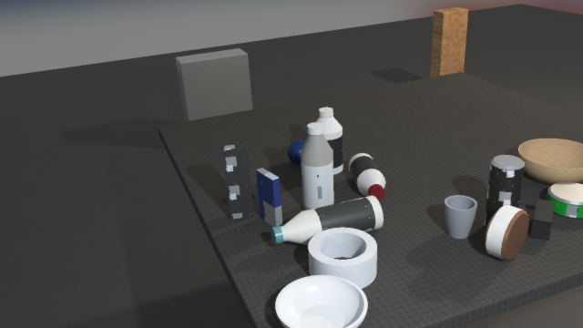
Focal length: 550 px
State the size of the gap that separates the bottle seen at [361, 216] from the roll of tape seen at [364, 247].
About 1.4 cm
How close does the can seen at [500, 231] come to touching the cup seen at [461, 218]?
About 4.4 cm
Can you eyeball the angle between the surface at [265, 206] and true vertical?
About 0°
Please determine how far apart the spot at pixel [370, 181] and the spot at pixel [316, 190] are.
About 11.6 cm
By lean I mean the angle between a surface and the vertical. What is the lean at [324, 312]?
About 90°
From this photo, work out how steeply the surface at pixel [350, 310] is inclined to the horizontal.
About 33°
